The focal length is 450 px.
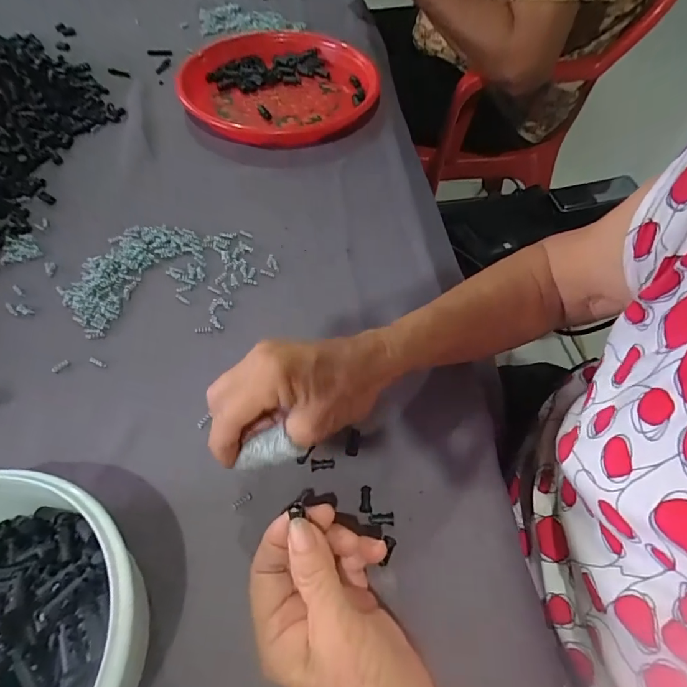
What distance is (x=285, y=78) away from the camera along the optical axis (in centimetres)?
60.6

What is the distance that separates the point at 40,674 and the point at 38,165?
1.595 ft

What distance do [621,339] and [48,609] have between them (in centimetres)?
35.8

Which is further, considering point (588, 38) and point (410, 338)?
point (588, 38)

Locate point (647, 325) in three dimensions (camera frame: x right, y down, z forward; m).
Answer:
(0.179, -0.010, 0.265)

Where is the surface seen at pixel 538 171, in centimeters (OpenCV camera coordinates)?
(38.1, -33.6, 88.2)

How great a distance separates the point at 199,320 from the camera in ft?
1.278

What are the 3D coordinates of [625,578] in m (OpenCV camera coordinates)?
(0.157, 0.131, 0.252)

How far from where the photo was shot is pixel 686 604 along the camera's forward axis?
0.215 metres

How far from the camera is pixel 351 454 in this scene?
32.7 centimetres

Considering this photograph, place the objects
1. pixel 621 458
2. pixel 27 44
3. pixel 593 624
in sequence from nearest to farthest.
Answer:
1. pixel 621 458
2. pixel 593 624
3. pixel 27 44

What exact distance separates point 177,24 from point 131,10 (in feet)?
0.219

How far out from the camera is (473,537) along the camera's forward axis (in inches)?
11.71

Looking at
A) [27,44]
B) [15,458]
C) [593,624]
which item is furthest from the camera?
[27,44]

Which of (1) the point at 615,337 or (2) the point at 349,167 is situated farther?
(2) the point at 349,167

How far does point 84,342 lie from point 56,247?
0.122m

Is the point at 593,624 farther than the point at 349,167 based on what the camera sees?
No

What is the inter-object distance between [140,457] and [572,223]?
2.062ft

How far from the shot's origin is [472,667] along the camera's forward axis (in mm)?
256

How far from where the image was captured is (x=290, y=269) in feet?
1.418

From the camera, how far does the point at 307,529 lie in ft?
0.790

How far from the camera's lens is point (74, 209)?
470 millimetres

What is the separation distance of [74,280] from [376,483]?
323 millimetres
